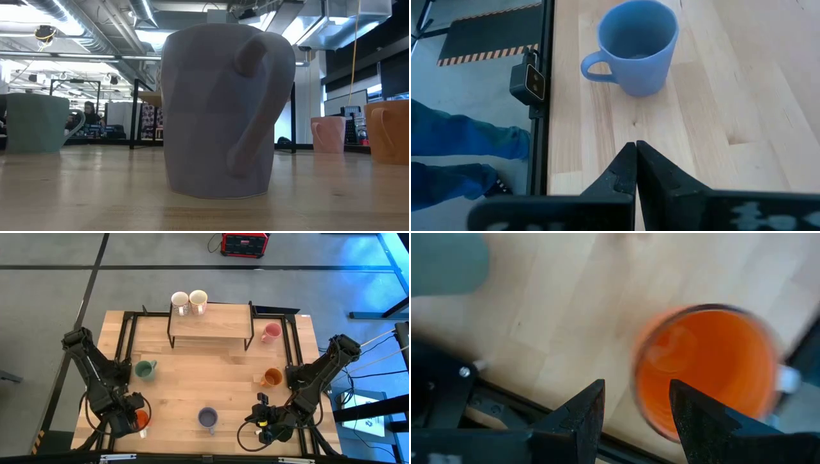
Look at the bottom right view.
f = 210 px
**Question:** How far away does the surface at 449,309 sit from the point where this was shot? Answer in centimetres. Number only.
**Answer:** 21.6

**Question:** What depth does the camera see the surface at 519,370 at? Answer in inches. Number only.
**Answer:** 9.2

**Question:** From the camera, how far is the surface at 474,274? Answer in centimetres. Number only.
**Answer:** 20.8

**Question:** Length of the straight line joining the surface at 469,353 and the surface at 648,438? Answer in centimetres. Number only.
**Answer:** 23.0

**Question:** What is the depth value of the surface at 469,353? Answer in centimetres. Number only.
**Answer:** 22.8

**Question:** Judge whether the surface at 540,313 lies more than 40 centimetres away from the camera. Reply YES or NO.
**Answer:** NO.

